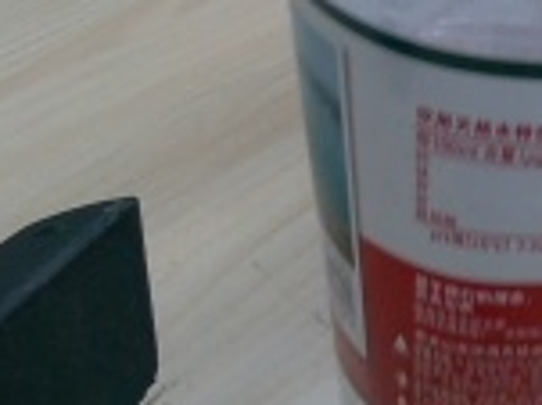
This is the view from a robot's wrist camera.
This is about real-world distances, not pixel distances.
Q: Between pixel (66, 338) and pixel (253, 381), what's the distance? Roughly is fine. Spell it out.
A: five inches
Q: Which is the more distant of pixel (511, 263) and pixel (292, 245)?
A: pixel (292, 245)
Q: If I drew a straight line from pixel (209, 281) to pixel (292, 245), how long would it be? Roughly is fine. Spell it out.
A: one inch
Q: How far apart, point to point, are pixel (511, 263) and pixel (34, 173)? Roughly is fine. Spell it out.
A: eight inches
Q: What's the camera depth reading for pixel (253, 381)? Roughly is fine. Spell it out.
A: eight inches
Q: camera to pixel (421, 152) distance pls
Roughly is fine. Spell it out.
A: four inches
